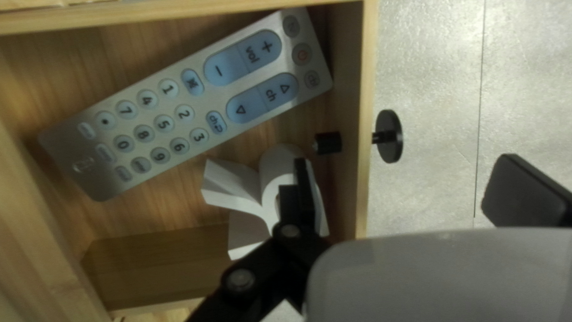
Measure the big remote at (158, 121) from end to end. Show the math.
True size ~ 15.6 cm
Edge pixels: (63, 169), (318, 43)
Size in the image = sqrt((318 - 63)**2 + (169 - 43)**2) = 284 px
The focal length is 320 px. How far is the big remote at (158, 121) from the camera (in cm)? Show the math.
Depth = focal length * true size / size in the image = 320 * 15.6 / 284 = 17.6 cm
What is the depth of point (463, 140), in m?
0.312
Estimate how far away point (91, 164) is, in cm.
18.0
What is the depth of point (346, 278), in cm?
7.2
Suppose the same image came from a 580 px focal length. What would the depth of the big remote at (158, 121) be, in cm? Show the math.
Depth = focal length * true size / size in the image = 580 * 15.6 / 284 = 31.9 cm
